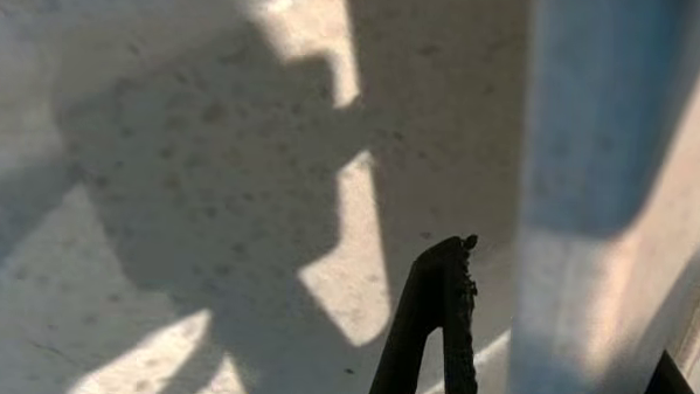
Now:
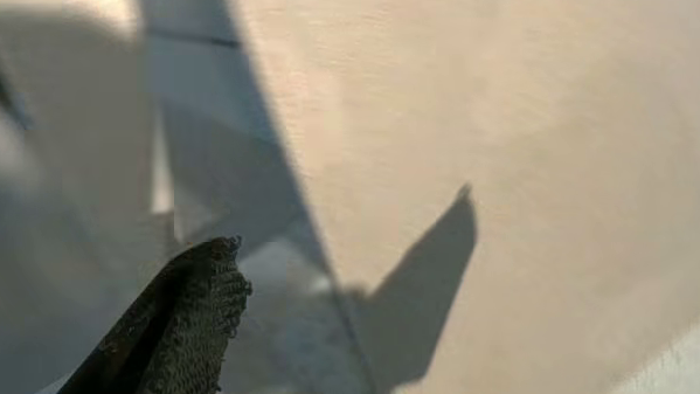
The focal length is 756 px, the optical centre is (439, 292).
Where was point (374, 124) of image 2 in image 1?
out of view
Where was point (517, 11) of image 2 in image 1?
out of view
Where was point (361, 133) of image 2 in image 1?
out of view
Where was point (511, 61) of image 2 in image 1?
out of view
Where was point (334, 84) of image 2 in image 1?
out of view
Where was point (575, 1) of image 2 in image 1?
out of view
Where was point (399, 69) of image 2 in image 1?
out of view
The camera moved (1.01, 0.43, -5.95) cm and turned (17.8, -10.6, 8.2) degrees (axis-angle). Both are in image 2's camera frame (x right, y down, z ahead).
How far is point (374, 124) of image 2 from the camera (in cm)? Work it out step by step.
Same point in image 1: out of view, so can't triangulate
Depth ≈ 18.7 cm
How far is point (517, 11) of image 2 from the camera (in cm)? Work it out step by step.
Same point in image 1: out of view, so can't triangulate
Depth ≈ 19.4 cm
